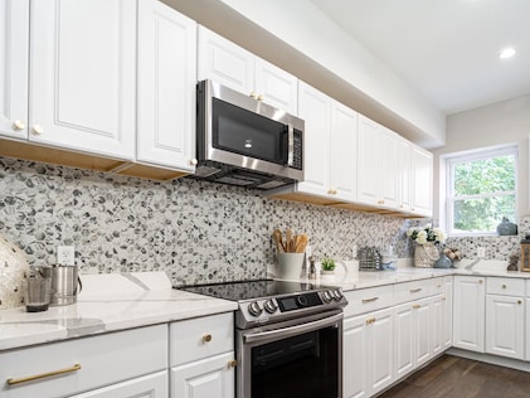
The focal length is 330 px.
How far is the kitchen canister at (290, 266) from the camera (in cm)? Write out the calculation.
Endpoints: (276, 266), (303, 266)
Physical size ≈ 19.4 cm
Apparent size = 303 − 276 = 27 px
Distance = focal length × physical size ÷ apparent size = 330 × 19.4 ÷ 27 = 237.1 cm
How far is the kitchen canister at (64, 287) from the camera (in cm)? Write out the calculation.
Endpoints: (40, 274), (79, 274)
Physical size ≈ 16.2 cm
Apparent size = 79 − 40 = 39 px
Distance = focal length × physical size ÷ apparent size = 330 × 16.2 ÷ 39 = 137.1 cm
